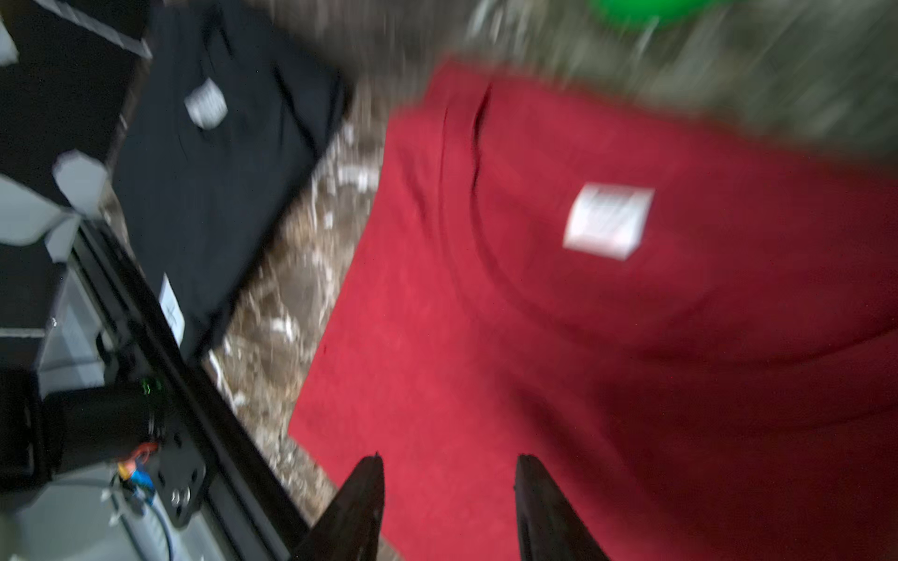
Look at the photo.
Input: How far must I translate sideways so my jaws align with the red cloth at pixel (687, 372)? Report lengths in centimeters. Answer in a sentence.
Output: Lining my fingers up with the red cloth at pixel (687, 372) takes a sideways move of 9.0 centimeters right.
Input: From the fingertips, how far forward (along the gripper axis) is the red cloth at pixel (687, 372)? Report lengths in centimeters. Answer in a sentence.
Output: The approach-axis offset between the TCP and the red cloth at pixel (687, 372) is 3.0 centimeters.
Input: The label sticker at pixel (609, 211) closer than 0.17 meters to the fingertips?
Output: Yes
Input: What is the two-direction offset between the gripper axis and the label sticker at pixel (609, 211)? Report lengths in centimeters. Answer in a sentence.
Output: To center the label sticker at pixel (609, 211) on the tool axis, the gripper moves 6.6 centimeters right and 5.6 centimeters up.
